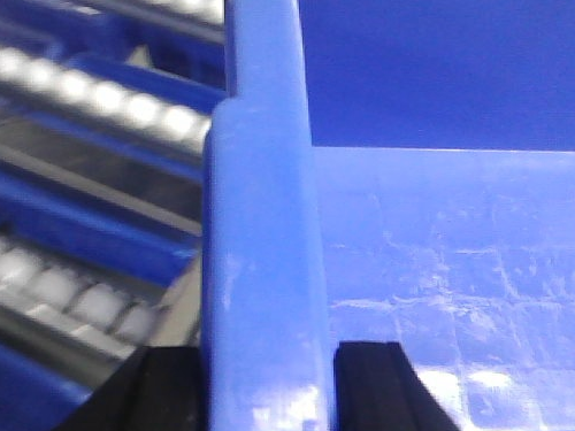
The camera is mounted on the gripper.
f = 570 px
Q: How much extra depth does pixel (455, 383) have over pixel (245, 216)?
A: 166 mm
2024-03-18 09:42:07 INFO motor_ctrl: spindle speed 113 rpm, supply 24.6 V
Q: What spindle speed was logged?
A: The logged spindle speed was 113 rpm.
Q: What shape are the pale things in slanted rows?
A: Small and rounded, like rollers.
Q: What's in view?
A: A glossy blue surface up close, slanted rows of pale rollers behind it, and dark gripper parts at the bottom edge.
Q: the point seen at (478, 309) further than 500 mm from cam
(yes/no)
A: no
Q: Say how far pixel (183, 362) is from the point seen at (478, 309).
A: 219 mm
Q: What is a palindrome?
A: A palindrome is a word or phrase that reads the same forwards and backwards, such as "level".
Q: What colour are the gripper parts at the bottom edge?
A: Black.
